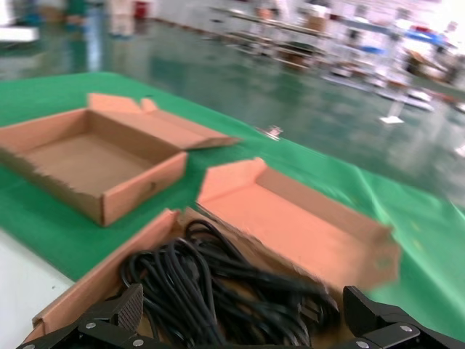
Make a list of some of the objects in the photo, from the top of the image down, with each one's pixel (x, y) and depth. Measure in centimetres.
open cardboard box: [317, 23], 413.1 cm
open cardboard box: [103, 159], 49.9 cm
open cardboard box: [281, 225], 41.6 cm
green tablecloth: [430, 230], 49.4 cm
black cable: [199, 289], 26.7 cm

